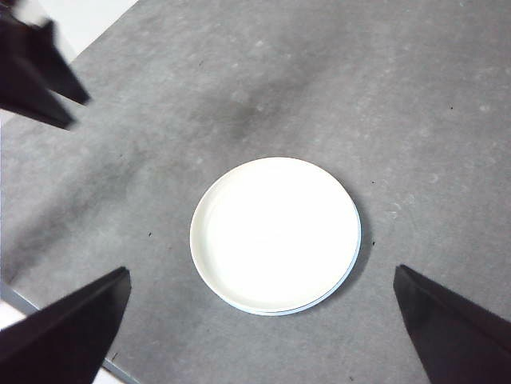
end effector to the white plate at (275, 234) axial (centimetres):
29.8
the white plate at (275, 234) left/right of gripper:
right
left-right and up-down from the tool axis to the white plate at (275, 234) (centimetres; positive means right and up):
1.7, -14.2
